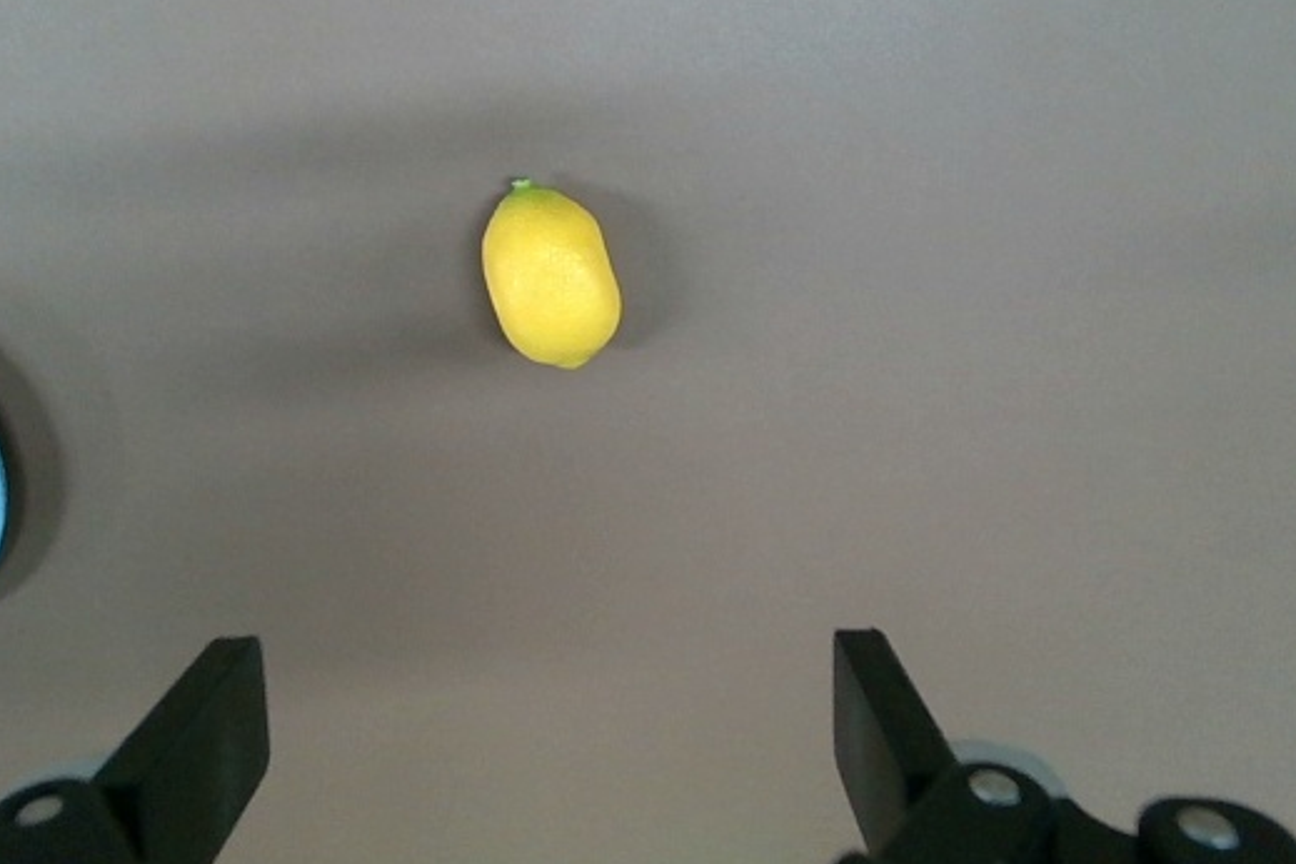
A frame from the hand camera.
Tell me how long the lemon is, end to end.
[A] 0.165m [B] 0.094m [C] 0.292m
[B]

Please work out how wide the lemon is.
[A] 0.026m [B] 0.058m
[B]

